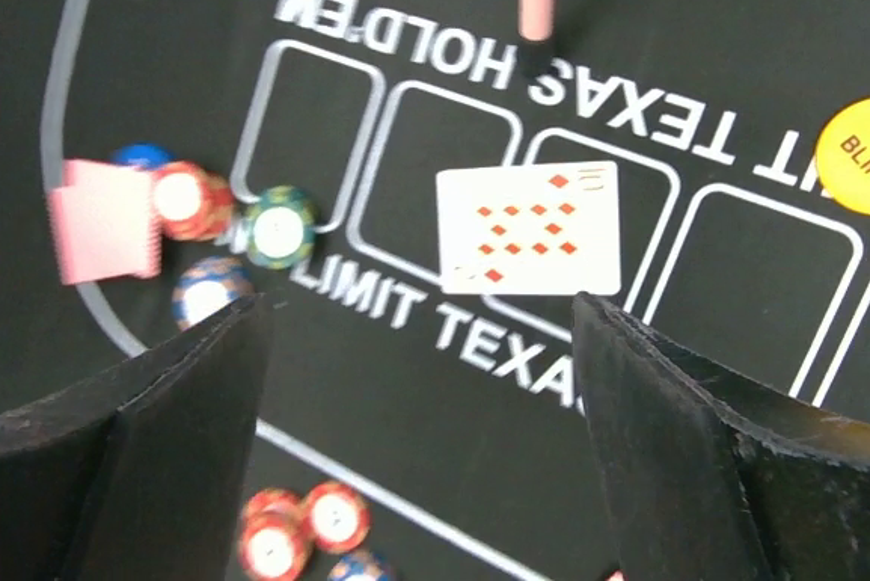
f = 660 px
Q: Is the card skinnier than 16 cm?
A: Yes
Q: From the card, is the red chip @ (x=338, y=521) down or up in the frame?
A: Down
Q: Is the card found to the left or right of the red chip in this wrist-cam image?
A: Right
